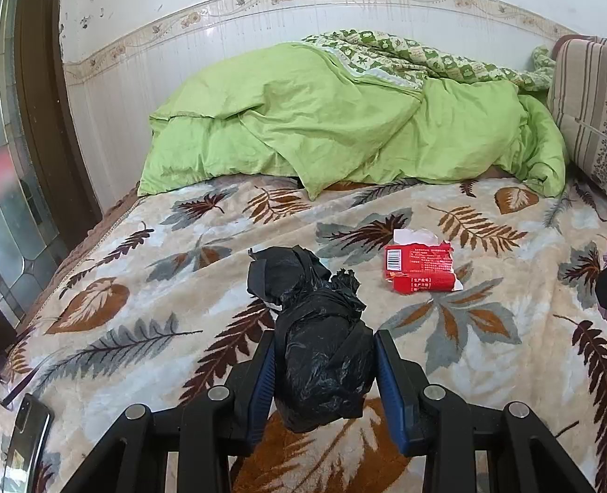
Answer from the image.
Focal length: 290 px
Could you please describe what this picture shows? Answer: A gripper is positioned around a black plastic bag on a bed with a leaf-patterned cover, with a red packet nearby, a phone at the left edge and green bedding bunched up against the wall.
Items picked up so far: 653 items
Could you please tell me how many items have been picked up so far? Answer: 653 items
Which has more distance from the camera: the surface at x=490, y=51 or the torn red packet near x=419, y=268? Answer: The surface at x=490, y=51
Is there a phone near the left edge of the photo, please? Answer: Yes, there is a phone lying near the left edge.
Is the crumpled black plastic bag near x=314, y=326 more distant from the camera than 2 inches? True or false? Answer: True
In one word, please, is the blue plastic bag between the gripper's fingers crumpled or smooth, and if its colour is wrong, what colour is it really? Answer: Black
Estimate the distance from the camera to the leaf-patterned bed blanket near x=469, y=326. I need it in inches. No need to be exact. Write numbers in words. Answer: Ten inches
